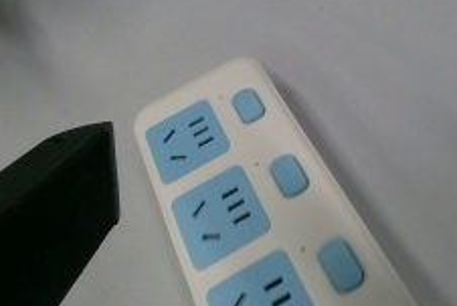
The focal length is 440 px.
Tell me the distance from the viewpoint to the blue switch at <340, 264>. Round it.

6 in

